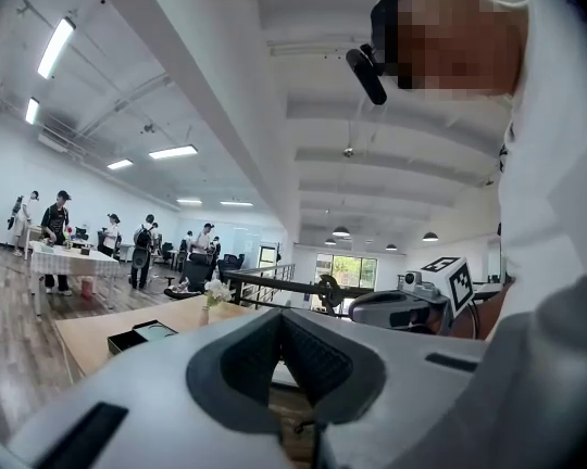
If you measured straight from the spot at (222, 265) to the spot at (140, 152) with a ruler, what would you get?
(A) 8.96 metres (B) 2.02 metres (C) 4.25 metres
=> (C) 4.25 metres
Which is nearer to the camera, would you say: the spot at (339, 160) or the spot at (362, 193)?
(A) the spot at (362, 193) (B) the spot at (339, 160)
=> (B) the spot at (339, 160)
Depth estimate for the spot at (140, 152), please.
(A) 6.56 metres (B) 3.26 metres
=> (B) 3.26 metres
